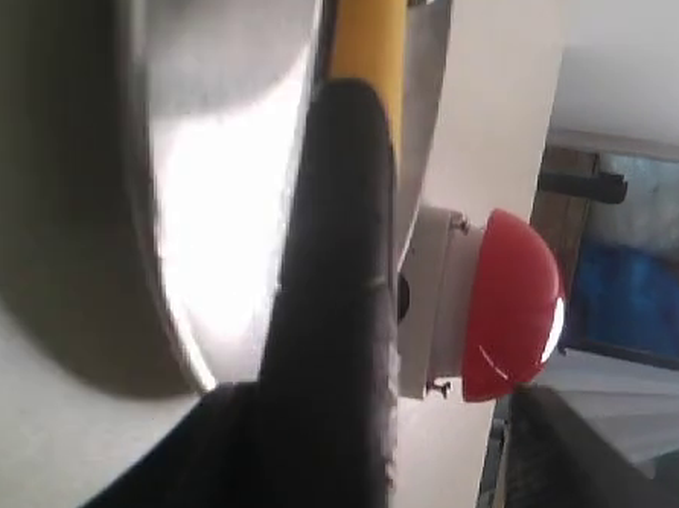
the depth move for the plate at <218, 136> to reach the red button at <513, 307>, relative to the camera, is farther
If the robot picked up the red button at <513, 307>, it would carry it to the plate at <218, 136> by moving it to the left in the frame.
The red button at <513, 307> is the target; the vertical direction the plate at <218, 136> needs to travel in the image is down.
